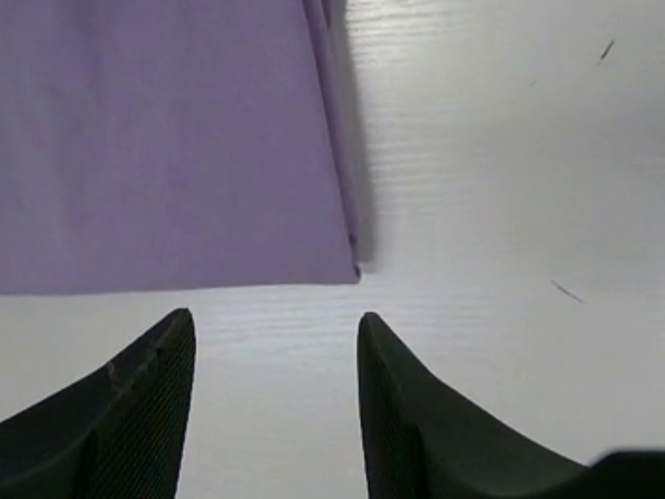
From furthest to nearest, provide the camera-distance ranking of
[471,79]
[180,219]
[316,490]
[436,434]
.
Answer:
1. [316,490]
2. [180,219]
3. [471,79]
4. [436,434]

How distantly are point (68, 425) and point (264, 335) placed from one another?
26.8 centimetres

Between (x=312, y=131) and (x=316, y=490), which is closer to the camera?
(x=312, y=131)

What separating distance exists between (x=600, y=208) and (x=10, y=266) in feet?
0.889

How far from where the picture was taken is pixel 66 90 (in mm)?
318

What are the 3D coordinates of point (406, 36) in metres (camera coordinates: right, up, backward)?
(0.029, 0.085, -0.291)

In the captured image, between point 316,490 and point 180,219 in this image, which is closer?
point 180,219

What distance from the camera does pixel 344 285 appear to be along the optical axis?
13.08 inches

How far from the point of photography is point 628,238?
11.59 inches

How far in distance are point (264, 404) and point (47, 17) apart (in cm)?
20.7

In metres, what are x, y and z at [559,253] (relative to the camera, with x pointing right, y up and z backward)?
(0.093, -0.001, -0.304)

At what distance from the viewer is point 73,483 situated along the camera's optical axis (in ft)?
0.242

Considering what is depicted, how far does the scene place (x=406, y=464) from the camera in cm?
8.2

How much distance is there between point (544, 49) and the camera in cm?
27.9

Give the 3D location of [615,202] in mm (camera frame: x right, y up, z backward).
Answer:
(111, 18, -291)

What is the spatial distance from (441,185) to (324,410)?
12.7 cm

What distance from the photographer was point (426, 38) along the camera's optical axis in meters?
0.289

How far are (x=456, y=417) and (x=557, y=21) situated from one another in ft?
0.723

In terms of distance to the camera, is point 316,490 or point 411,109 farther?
point 316,490

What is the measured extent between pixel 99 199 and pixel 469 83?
0.169 meters

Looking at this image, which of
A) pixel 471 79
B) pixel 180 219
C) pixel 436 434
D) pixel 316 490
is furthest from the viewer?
pixel 316 490

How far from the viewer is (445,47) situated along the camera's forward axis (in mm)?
288

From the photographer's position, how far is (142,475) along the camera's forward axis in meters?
0.104
